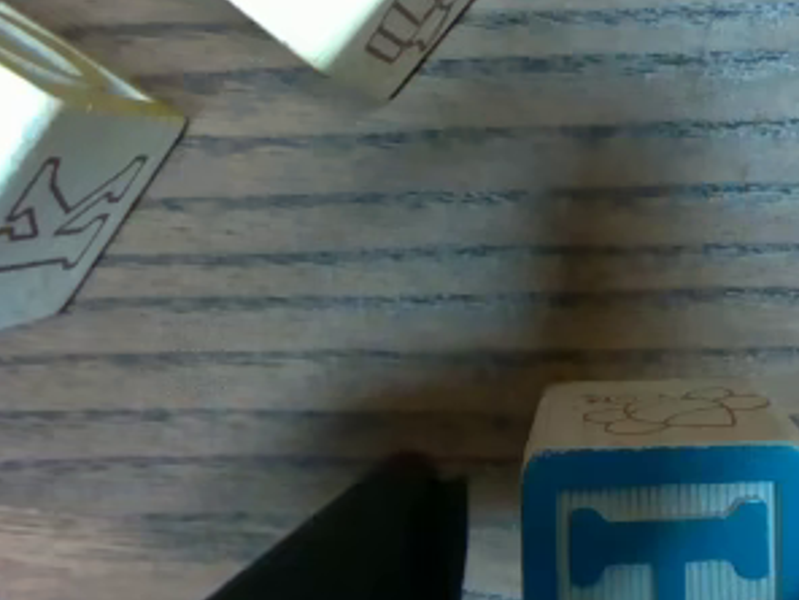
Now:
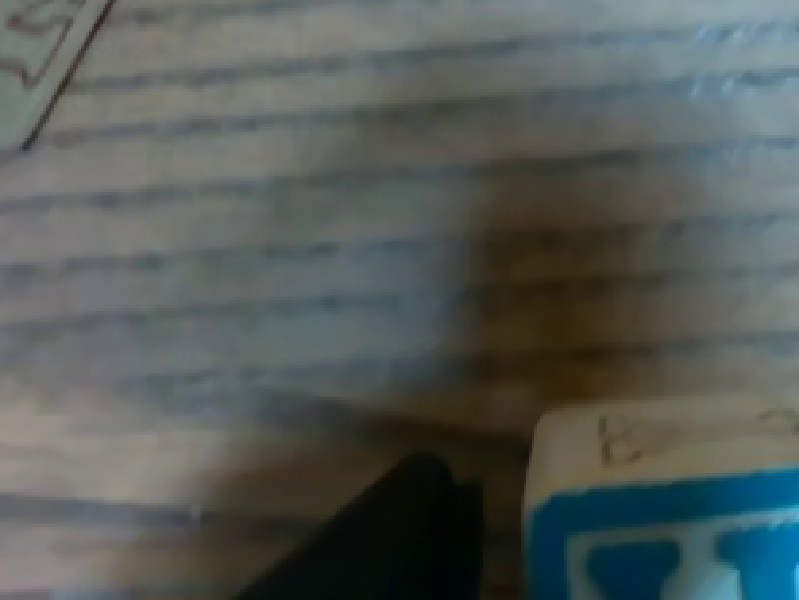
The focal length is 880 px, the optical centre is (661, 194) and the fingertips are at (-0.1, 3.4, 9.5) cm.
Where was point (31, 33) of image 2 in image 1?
[73, 234]
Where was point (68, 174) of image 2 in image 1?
[97, 336]
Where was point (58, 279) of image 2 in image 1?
[81, 425]
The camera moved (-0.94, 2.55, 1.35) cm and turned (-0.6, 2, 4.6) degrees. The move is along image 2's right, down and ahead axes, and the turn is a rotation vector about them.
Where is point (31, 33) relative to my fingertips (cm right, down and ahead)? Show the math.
Same point in image 1: (73, 234)
Lens distortion: small
Corrected for the turn = (73, 234) rotated by (0.6, -2, -4.6) degrees = (33, 275)
Shift in y = 275 − 33 = 242 px
Pixels from centre = 275 − 194 = 81 px
Depth = (focal length × move down − pixels from centre × move ahead) ÷ shift = (880 × 2.55 − 81 × 1.35) ÷ 242 = (2244 − 109.35) ÷ 242 = 2134.65 ÷ 242 = 8.8 cm
Right of the camera = (x − centre x) × depth ÷ focal length = (31 − 661) × 8.8 ÷ 880 = -6.3 cm
Down from the camera = (y − centre y) × depth ÷ focal length = (33 − 194) × 8.8 ÷ 880 = -1.6 cm
Offset = (right, down, depth) − fingertips = (-6.3, -1.6, 8.8) − (-0.1, 3.4, 9.5) = (-6.2, -5.0, -0.7) cm
Between the fingers? no
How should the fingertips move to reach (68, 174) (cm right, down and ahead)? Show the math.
Same point in image 1: (97, 336)
Lens distortion: small
Corrected for the turn = (97, 336) rotated by (0.6, -2, -4.6) degrees = (67, 377)
Shift in y = 377 − 174 = 203 px
Pixels from centre = 377 − 194 = 183 px
Depth = (focal length × move down − pixels from centre × move ahead) ÷ shift = (880 × 2.55 − 183 × 1.35) ÷ 203 = (2244 − 247.05) ÷ 203 = 1996.95 ÷ 203 = 9.8 cm
Right of the camera = (x − centre x) × depth ÷ focal length = (68 − 661) × 9.8 ÷ 880 = -6.6 cm
Down from the camera = (y − centre y) × depth ÷ focal length = (174 − 194) × 9.8 ÷ 880 = -0.2 cm
Offset = (right, down, depth) − fingertips = (-6.6, -0.2, 9.8) − (-0.1, 3.4, 9.5) = (-6.5, -3.6, 0.3) cm
Between the fingers? no
